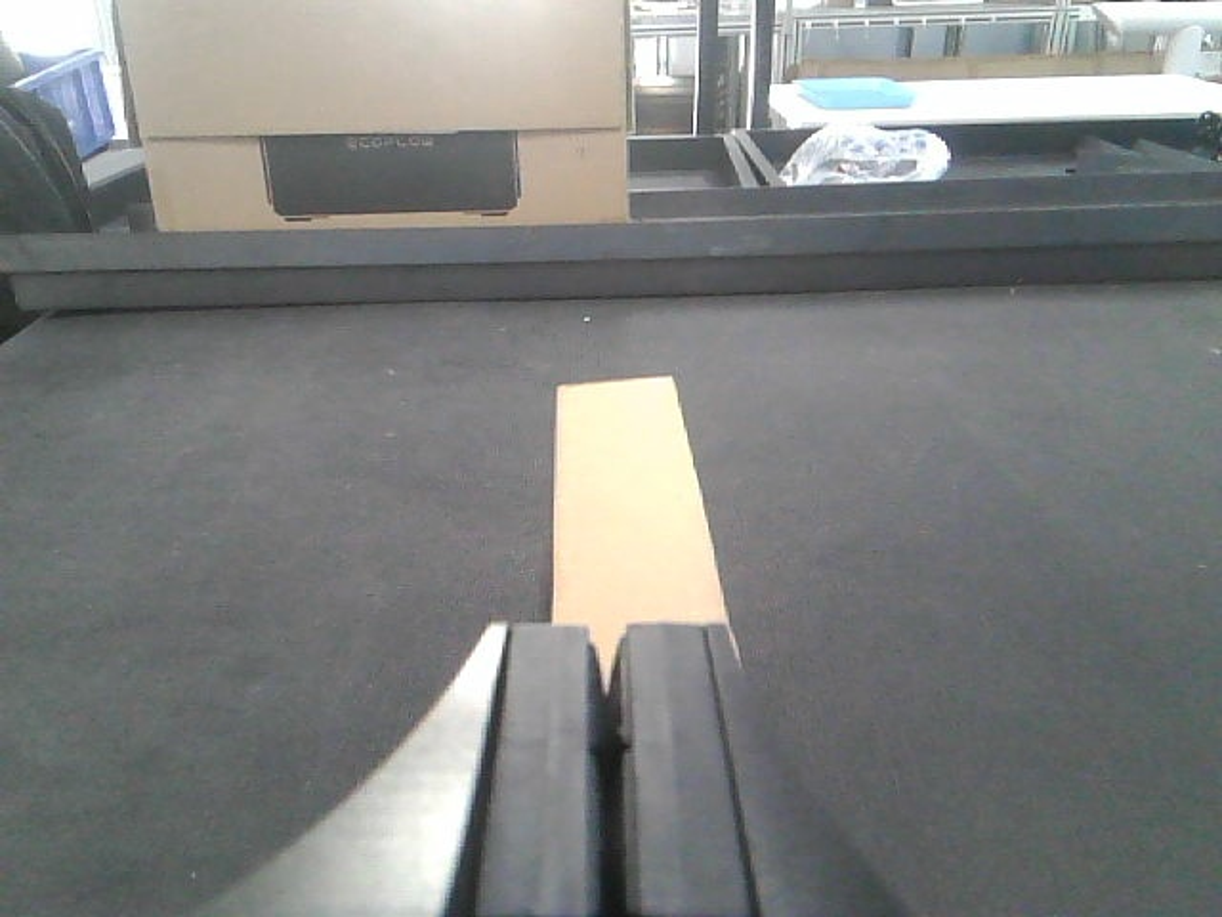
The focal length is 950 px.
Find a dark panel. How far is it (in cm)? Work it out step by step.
Position in the image: (382, 144)
Edges: (265, 178), (517, 172)
Size in the image = √((517 − 265)² + (178 − 172)²) = 252 px
True size ≈ 24.2 cm
Distance from the camera = focal length × true size ÷ size in the image = 950 × 24.2 ÷ 252 = 91.2 cm
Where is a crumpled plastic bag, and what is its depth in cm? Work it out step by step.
Position in the image: (869, 153)
Edges: (790, 155), (947, 150)
Size in the image = √((947 − 790)² + (155 − 150)²) = 157 px
True size ≈ 25.5 cm
Distance from the camera = focal length × true size ÷ size in the image = 950 × 25.5 ÷ 157 = 154.3 cm
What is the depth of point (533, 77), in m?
0.880
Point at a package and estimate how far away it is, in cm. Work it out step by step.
Position in the image: (627, 507)
Edges: (552, 541), (703, 510)
Size in the image = √((703 − 552)² + (541 − 510)²) = 154 px
True size ≈ 5.4 cm
Distance from the camera = focal length × true size ÷ size in the image = 950 × 5.4 ÷ 154 = 33.3 cm
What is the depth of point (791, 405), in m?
0.732
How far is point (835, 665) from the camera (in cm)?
47.5
